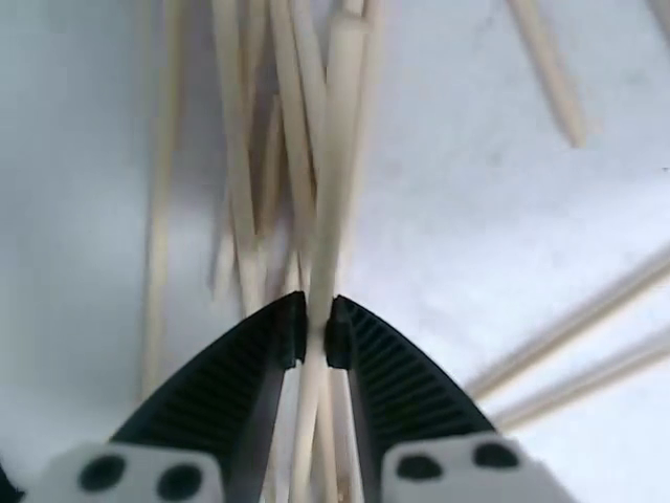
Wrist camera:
The actual distance between the surface at (241,310) and the surface at (65,417) is close to 0.084 m.
In the real scene, the surface at (308,104) and the chopstick at (337,156) are separated by 0.019 m, point to point.
From where the picture was taken, the surface at (65,417) is about 0.176 m away.
Measured from the camera, the surface at (519,347) is 0.160 m away.
From the viewpoint of this photo, the surface at (326,172) is 0.120 m away.
Between the chopstick at (337,156) and the surface at (241,310), the one closer to the camera is the chopstick at (337,156).
In this photo, of the surface at (507,374) and the surface at (335,90), the one closer to the camera is the surface at (335,90).
In camera coordinates, the surface at (308,104) has a depth of 0.125 m.
